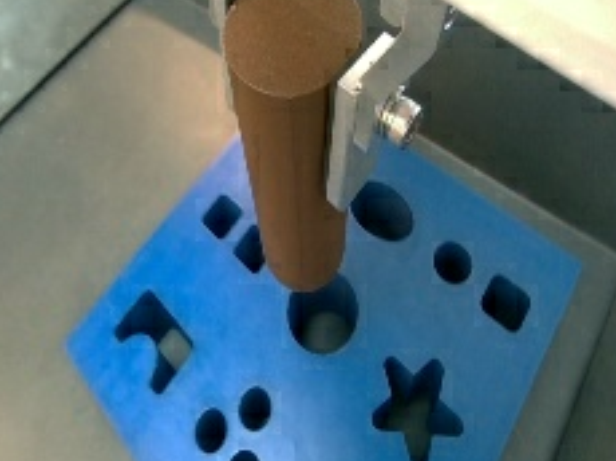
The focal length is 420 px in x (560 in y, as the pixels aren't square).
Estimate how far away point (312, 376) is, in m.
0.24
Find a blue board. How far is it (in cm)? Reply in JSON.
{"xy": [253, 408], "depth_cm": 25.3}
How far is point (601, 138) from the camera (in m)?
0.26
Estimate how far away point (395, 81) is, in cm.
10.6
